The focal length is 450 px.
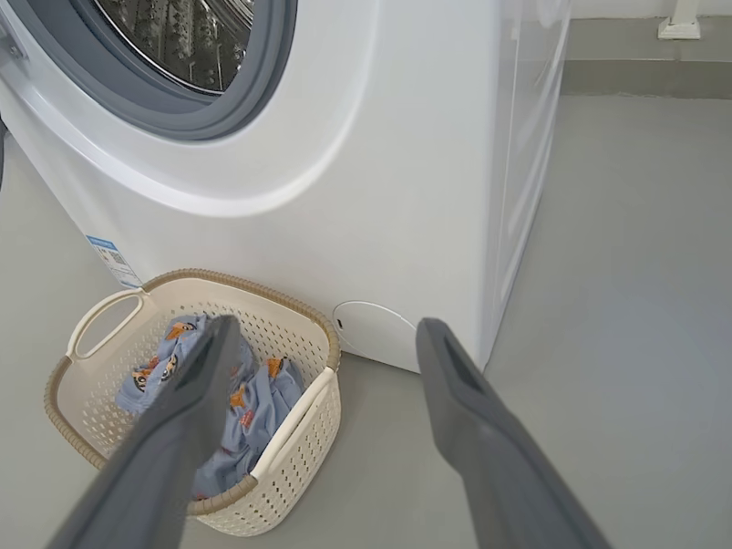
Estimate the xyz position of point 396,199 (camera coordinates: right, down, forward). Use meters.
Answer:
(0.022, -0.057, 0.346)

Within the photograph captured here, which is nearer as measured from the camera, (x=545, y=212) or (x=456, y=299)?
(x=456, y=299)

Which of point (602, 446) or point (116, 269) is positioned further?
point (116, 269)

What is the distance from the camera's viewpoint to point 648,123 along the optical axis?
0.838m

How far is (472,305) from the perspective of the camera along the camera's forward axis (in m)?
0.395

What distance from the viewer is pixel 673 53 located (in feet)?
2.787

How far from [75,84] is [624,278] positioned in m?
0.667

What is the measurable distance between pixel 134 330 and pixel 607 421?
1.672 feet

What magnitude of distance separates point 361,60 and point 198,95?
22.4 centimetres

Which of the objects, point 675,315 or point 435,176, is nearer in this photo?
point 435,176

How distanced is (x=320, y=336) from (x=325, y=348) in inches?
0.51

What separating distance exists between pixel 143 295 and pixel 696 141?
87.4 centimetres

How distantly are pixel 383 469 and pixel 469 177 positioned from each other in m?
0.306

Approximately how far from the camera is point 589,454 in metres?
0.454

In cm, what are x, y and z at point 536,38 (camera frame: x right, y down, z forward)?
(12.3, -17.0, 33.4)

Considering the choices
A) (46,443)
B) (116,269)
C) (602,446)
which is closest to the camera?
(602,446)

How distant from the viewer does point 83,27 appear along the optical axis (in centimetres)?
41.9

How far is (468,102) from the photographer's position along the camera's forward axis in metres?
0.273

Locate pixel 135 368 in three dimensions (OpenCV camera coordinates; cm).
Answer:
(-26.5, 10.9, 50.2)

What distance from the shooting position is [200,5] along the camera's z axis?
500 millimetres

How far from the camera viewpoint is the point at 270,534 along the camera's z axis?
43.1cm

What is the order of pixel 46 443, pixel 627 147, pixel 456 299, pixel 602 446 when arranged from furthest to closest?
pixel 627 147
pixel 46 443
pixel 602 446
pixel 456 299

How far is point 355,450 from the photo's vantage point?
1.579 feet
